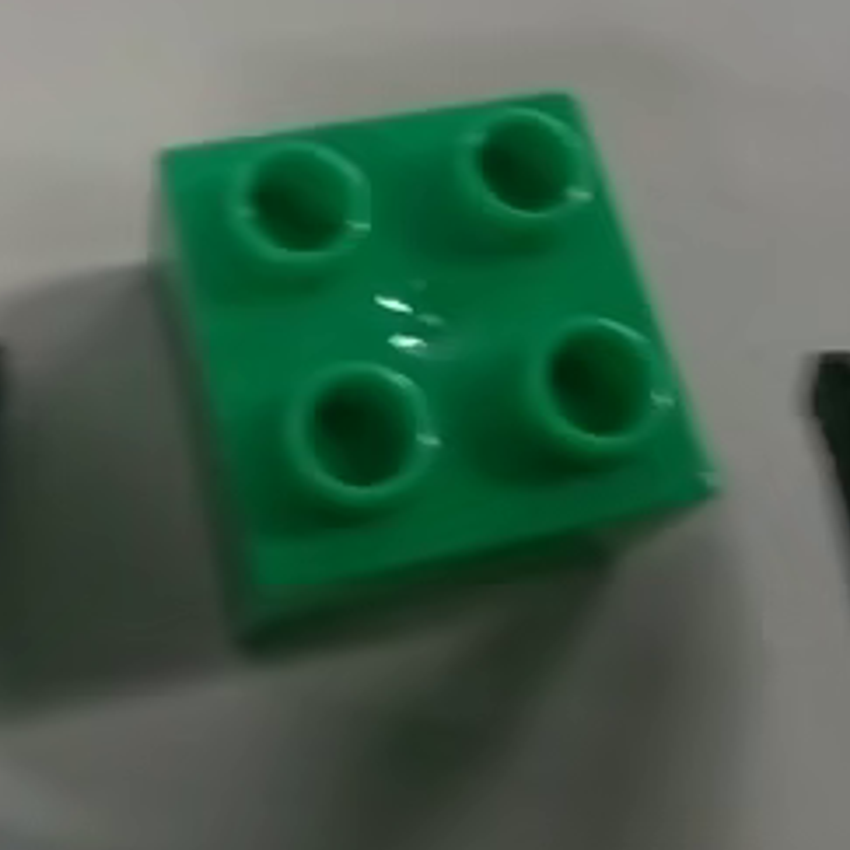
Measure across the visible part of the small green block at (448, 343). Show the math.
Physical size ≈ 3.2 cm
Endpoints: (200, 397), (648, 301)
Apparent size = √((648 − 200)² + (397 − 301)²) = 458 px
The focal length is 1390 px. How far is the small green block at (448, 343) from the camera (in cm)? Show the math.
Depth = focal length × physical size / apparent size = 1390 × 3.2 / 458 = 9.7 cm
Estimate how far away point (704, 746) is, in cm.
10.1
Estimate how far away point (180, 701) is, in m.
0.099
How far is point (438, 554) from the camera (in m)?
0.088
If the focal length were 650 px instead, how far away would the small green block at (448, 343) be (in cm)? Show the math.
Depth = focal length × physical size / apparent size = 650 × 3.2 / 458 = 4.5 cm
